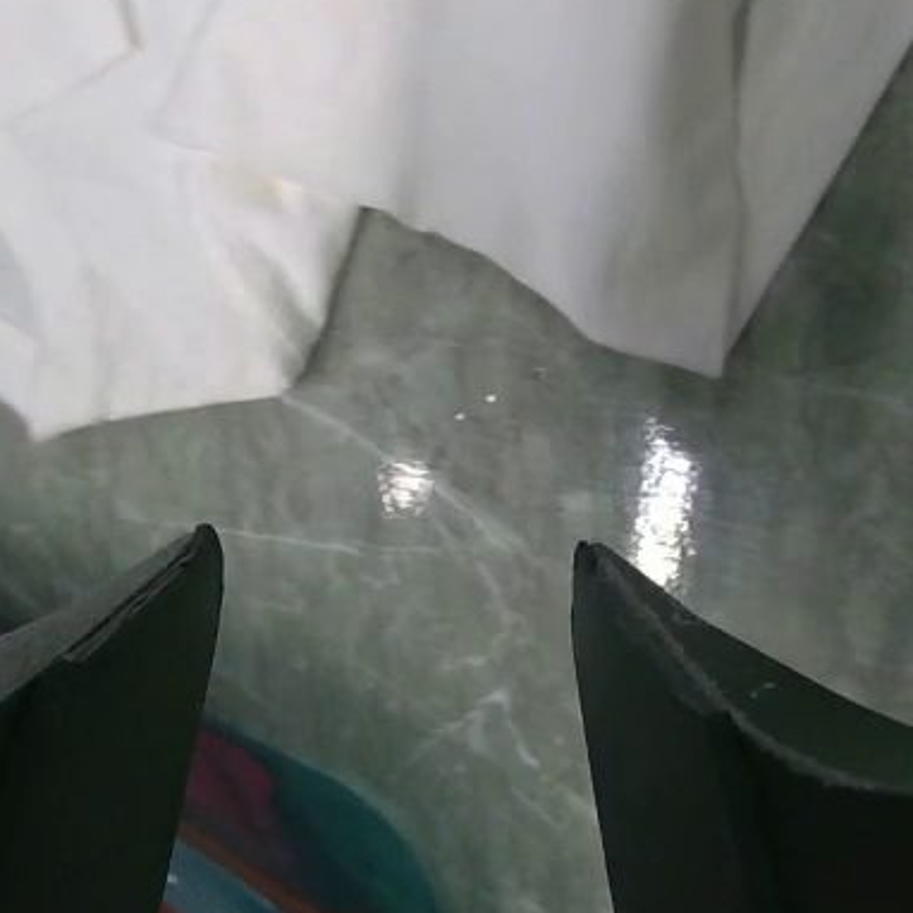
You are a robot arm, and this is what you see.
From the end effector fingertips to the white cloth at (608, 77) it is 12.9 cm.
